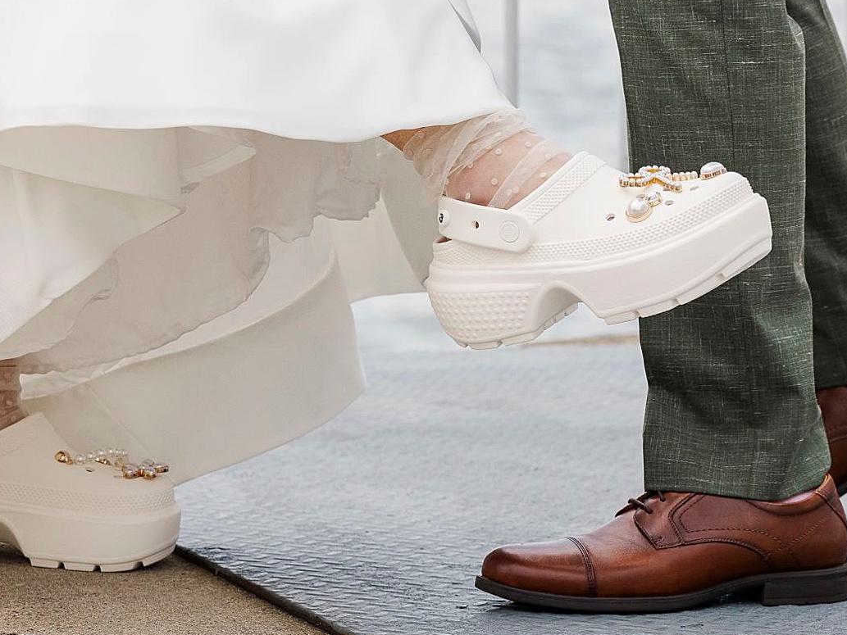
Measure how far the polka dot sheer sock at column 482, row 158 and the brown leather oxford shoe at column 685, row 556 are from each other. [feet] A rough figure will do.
1 ft
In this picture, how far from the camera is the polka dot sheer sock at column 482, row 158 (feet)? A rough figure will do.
7 ft
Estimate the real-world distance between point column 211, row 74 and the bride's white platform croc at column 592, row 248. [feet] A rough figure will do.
1 ft
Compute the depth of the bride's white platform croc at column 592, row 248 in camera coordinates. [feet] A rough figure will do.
6 ft
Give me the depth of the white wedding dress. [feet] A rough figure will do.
6 ft
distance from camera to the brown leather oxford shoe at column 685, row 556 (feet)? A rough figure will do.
7 ft
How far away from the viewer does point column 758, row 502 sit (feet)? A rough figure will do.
7 ft
